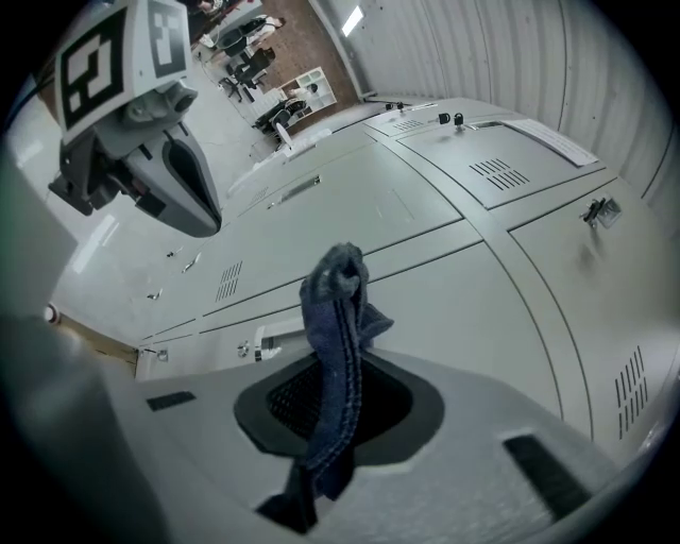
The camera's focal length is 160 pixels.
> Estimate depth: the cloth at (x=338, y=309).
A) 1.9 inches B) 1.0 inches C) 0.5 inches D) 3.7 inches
D)
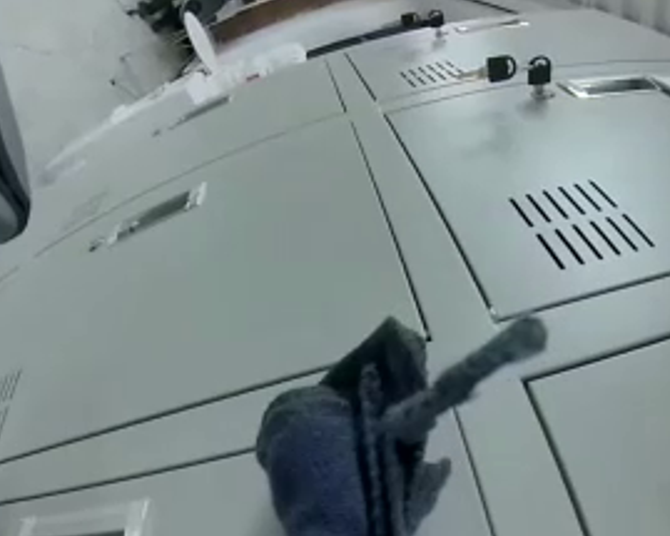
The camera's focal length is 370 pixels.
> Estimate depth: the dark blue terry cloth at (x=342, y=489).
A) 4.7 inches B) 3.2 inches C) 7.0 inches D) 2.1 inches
B)
